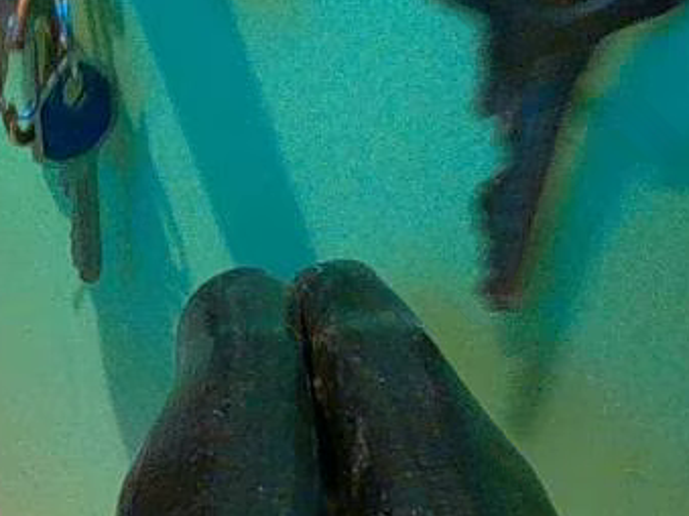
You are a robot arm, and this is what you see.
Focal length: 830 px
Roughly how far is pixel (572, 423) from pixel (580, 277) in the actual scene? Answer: It comes to 2 centimetres.
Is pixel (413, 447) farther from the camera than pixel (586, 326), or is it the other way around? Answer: Looks like pixel (586, 326).
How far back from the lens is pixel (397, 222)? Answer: Roughly 12 centimetres.
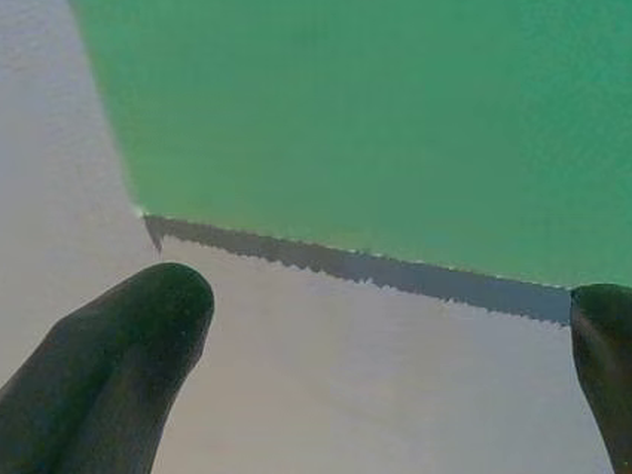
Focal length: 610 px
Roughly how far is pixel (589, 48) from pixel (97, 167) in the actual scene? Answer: It comes to 17 centimetres.
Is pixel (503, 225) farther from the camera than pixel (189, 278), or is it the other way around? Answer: Looks like pixel (503, 225).
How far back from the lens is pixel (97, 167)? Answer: Roughly 23 centimetres.
